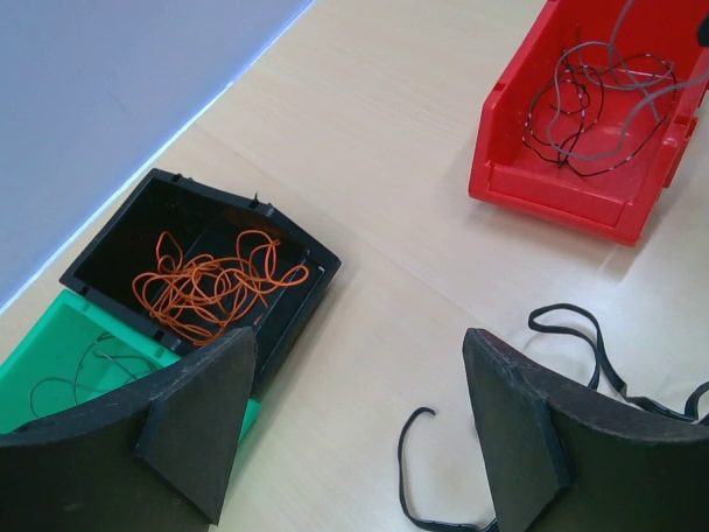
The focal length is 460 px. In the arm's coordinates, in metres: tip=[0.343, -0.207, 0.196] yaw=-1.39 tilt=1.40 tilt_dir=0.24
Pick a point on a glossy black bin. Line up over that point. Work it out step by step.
Glossy black bin: pixel (205, 216)
Spot straight below the gripper: (454, 435)
Offset right in the picture ~ -0.197 m
Offset up in the picture ~ 0.192 m
Picture right, in the arm's axes = (cos(yaw), sin(yaw)) = (cos(-1.39), sin(-1.39)) = (0.180, -0.984)
Picture up, in the arm's axes = (-sin(yaw), cos(yaw)) = (0.984, 0.180)
Move = offset right * picture right + offset up * picture up = -0.197 * (0.180, -0.984) + 0.192 * (0.984, 0.180) = (0.153, 0.228) m
New position = tip + move = (0.343, -0.207) + (0.153, 0.228) = (0.496, 0.021) m
Length of the move = sqrt(0.153**2 + 0.228**2) = 0.275 m
Lined up before moving (within 0.02 m)? 0.275 >= 0.02, so no
